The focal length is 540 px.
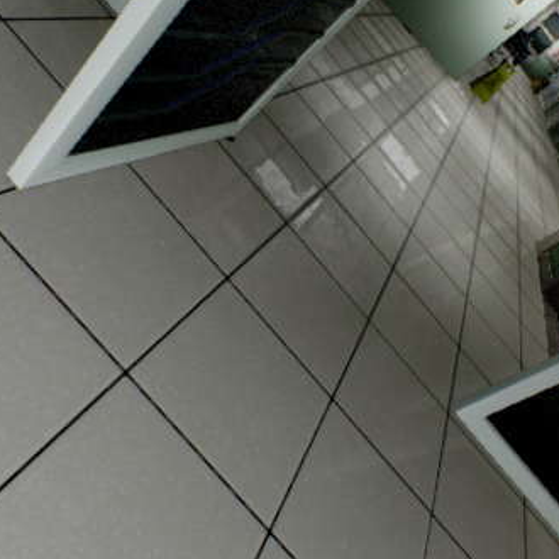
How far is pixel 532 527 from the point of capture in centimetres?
218

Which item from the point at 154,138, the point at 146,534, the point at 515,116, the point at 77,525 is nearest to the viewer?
the point at 77,525

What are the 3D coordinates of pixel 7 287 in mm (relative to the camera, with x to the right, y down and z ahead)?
(-567, 10, 1184)

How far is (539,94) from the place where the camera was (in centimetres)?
1975

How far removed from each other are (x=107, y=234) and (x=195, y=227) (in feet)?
1.06

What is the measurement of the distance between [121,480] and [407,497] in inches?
38.3

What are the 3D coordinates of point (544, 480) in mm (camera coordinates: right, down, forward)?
(1099, 820, 2244)

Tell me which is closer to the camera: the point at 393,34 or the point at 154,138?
the point at 154,138

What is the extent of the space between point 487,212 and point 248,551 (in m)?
3.79

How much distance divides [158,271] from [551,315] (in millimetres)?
3540

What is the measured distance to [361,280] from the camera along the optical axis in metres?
2.27

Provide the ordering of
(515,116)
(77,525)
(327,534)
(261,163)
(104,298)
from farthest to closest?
1. (515,116)
2. (261,163)
3. (327,534)
4. (104,298)
5. (77,525)

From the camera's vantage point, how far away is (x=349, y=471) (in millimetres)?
1616

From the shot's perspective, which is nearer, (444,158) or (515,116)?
(444,158)

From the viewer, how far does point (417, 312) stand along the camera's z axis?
8.14 ft

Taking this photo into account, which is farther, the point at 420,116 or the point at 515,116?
the point at 515,116

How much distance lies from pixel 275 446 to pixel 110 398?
470 mm

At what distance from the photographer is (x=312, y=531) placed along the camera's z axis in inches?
55.6

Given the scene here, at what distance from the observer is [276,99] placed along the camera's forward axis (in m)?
2.64

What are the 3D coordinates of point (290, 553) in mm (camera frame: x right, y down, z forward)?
(31, 637, 1332)

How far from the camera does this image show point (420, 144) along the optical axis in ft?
13.4

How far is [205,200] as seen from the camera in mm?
1810

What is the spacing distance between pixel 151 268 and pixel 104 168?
0.33 metres
